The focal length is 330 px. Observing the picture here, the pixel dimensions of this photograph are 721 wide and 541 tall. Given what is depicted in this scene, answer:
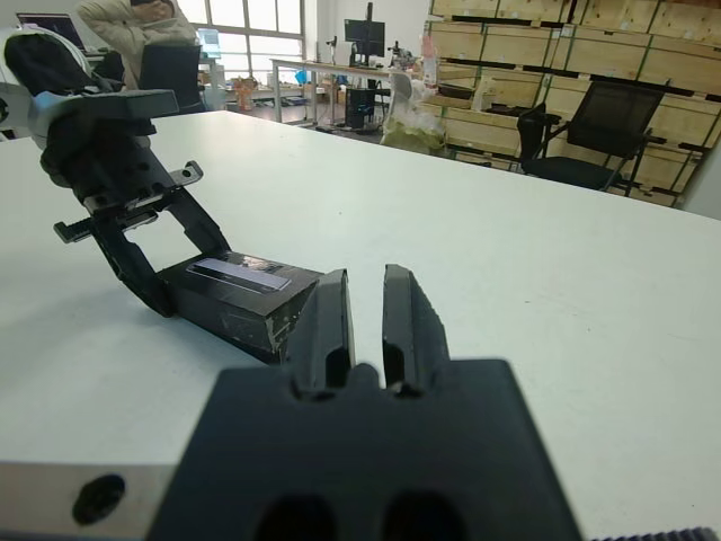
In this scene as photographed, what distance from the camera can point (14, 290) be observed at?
240 mm

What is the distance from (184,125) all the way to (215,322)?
2.363ft

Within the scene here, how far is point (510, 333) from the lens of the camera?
0.245 meters

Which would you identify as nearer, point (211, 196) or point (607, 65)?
point (211, 196)

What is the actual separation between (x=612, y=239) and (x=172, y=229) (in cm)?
49.5

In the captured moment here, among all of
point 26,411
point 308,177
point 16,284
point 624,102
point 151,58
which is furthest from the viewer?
point 624,102

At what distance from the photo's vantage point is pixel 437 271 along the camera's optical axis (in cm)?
31.0

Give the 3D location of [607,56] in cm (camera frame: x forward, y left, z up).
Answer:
(206.0, -148.2, 146.3)

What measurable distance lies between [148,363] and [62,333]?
68mm

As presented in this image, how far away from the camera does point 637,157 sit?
6.677 ft

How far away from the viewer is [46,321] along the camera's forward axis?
0.712ft

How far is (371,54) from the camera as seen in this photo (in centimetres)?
348.7

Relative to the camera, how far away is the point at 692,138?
6.459 feet

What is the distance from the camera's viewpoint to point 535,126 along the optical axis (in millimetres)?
2070

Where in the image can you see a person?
[134,21]

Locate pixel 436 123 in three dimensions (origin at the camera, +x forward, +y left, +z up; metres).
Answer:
(2.448, -0.470, 1.215)

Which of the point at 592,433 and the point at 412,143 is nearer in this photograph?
the point at 592,433

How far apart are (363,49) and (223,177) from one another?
12.367 feet

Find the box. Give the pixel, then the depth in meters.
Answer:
[242,302], 0.195 meters
